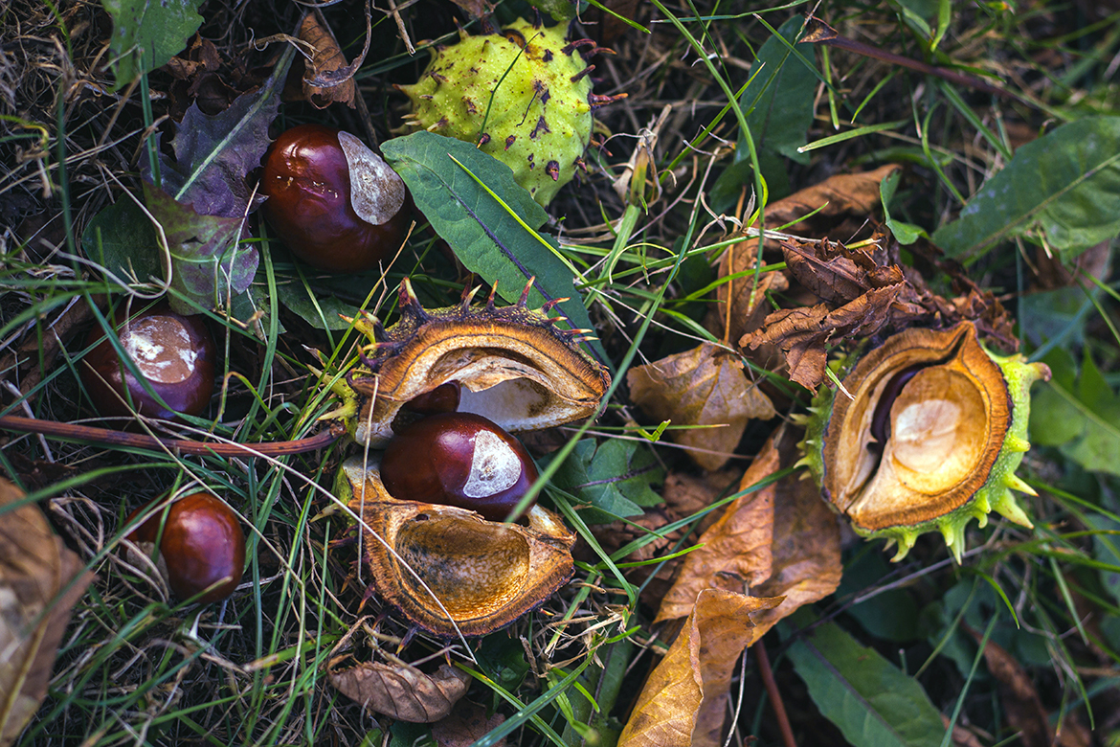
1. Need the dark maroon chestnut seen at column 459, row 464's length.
2.9 centimeters.
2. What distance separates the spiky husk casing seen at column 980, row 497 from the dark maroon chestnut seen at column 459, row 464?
11.3 centimeters.
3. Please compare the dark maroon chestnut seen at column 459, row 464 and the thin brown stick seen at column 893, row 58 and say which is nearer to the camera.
The dark maroon chestnut.
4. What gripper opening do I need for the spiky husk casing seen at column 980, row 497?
4.6 centimeters.
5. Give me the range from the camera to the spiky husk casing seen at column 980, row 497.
17.3 centimeters.
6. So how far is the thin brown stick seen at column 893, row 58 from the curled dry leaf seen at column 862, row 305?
8.2 centimeters.
